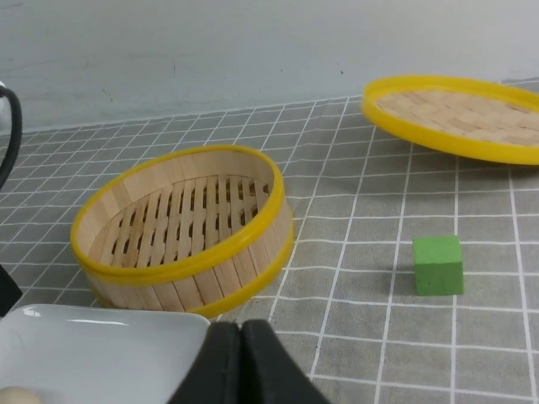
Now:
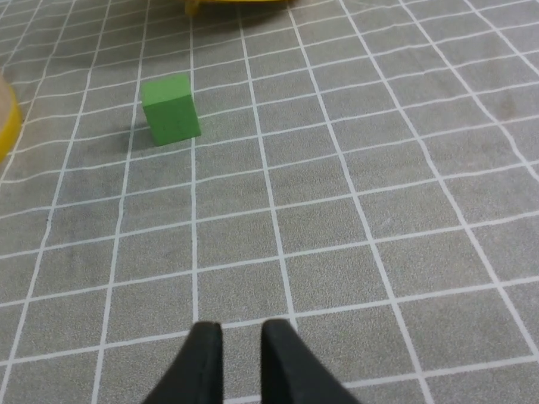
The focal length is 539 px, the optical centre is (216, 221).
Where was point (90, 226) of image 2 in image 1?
[353, 364]
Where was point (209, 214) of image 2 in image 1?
[468, 386]
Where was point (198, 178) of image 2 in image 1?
[459, 343]
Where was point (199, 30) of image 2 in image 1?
[465, 171]
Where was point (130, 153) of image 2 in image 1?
[392, 297]
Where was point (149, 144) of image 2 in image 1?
[410, 291]
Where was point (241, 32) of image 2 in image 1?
[510, 183]
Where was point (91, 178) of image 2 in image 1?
[355, 313]
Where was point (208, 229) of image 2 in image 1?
[466, 402]
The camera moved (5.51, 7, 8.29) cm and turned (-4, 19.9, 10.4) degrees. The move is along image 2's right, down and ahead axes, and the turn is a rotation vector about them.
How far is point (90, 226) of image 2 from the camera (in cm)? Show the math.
Match in image 1: (353, 364)
Lens distortion: small
Corrected for the turn = (353, 364) rotated by (4, -19.9, -10.4) degrees = (182, 311)
Parallax in x = 182 - 90 = 92 px
Pixels from centre = 182 - 216 = -34 px
Depth = (focal length · move right - pixels from centre · move ahead) / parallax = (539 · 5.51 - (-34) · 8.29) / 92 = (2969.89 - (-281.86)) / 92 = 3251.75 / 92 = 35.3 cm
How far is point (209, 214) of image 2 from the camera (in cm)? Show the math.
Match in image 1: (468, 386)
Lens distortion: small
Corrected for the turn = (468, 386) rotated by (4, -19.9, -10.4) degrees = (282, 305)
Parallax in y = 305 - 214 = 91 px
Pixels from centre = 305 - 221 = 84 px
Depth = (focal length · move down - pixels from centre · move ahead) / parallax = (539 · 7 - 84 · 8.29) / 91 = (3773 - 696.36) / 91 = 3076.64 / 91 = 33.8 cm
